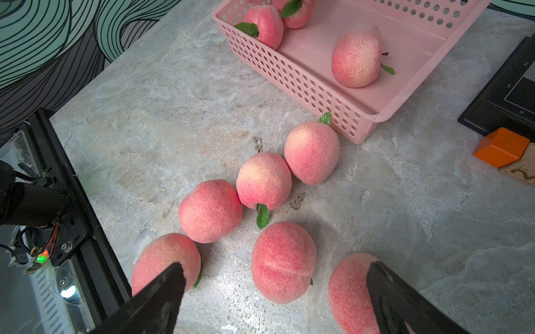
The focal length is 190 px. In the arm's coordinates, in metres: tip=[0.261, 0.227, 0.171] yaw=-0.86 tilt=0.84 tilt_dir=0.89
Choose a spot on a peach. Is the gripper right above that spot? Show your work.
Peach: pixel (283, 260)
Spot straight below the gripper: (291, 257)
Error right in the image ≈ -0.008 m
Error up in the image ≈ -0.003 m
Image right, in the arm's axes = (cos(yaw), sin(yaw)) = (cos(-0.86), sin(-0.86)) = (0.652, -0.758)
Image up, in the arm's axes = (-sin(yaw), cos(yaw)) = (0.758, 0.652)
Move = error right × image right + error up × image up = -0.008 × (0.652, -0.758) + (-0.003) × (0.758, 0.652) = (-0.007, 0.004) m
Target = tip + move = (0.261, 0.227) + (-0.007, 0.004) = (0.254, 0.231) m
Distance to move = √((-0.007)² + 0.004²) = 0.008 m
Lined up (within 0.02 m)? 0.008 < 0.02, so yes
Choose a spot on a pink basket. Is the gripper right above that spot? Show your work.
Pink basket: pixel (422, 28)
Spot straight below the gripper: (291, 257)
Error right in the image ≈ 0.229 m
Error up in the image ≈ 0.338 m
Image right, in the arm's axes = (cos(yaw), sin(yaw)) = (cos(-0.86), sin(-0.86)) = (0.652, -0.758)
Image up, in the arm's axes = (-sin(yaw), cos(yaw)) = (0.758, 0.652)
Move = error right × image right + error up × image up = 0.229 × (0.652, -0.758) + 0.338 × (0.758, 0.652) = (0.406, 0.047) m
Target = tip + move = (0.261, 0.227) + (0.406, 0.047) = (0.667, 0.274) m
Distance to move = √(0.406² + 0.047²) = 0.409 m
Lined up (within 0.02 m)? 0.409 ≥ 0.02, so no
